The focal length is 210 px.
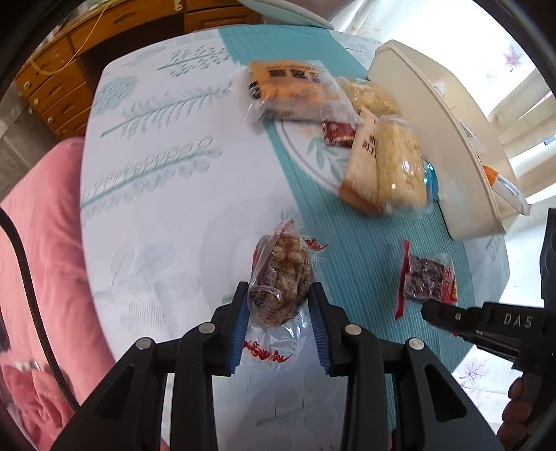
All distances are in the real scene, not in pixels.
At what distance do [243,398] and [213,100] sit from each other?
0.30 m

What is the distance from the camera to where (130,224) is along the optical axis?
0.15 metres

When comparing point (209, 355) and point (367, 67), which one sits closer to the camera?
point (209, 355)

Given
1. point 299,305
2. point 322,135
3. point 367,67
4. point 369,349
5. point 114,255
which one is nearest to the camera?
point 369,349

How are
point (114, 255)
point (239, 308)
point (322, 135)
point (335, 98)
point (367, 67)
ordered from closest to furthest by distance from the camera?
1. point (239, 308)
2. point (114, 255)
3. point (335, 98)
4. point (322, 135)
5. point (367, 67)

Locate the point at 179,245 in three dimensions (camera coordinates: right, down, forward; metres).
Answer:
(-0.078, 0.008, 0.160)

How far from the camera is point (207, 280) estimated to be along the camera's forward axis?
158 millimetres

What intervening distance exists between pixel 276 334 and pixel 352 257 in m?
0.10

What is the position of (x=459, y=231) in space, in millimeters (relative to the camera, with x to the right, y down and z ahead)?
(228, -4, 194)

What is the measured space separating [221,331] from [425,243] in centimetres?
23.4

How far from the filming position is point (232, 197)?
0.579ft

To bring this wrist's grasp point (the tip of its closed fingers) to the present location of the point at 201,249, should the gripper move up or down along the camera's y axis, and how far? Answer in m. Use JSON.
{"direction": "up", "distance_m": 0.023}

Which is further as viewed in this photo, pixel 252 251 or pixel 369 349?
pixel 252 251

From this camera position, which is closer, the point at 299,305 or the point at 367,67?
the point at 299,305

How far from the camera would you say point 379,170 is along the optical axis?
183 mm

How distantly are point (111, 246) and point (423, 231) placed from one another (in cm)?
32.4

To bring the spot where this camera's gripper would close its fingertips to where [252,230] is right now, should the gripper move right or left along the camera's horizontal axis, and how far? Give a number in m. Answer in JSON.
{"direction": "left", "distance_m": 0.020}

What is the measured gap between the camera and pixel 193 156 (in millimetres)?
179

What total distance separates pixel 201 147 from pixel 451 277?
10.34 inches

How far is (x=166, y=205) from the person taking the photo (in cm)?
16.5

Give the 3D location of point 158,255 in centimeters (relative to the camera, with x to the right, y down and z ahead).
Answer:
(-9.6, 1.7, 15.5)

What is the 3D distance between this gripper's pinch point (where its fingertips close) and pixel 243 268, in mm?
44

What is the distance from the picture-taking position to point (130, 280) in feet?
0.48

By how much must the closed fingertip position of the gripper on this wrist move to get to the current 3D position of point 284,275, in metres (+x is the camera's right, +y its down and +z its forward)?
(0.004, -0.013, -0.018)

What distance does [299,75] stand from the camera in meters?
0.17

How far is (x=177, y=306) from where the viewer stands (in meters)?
0.15
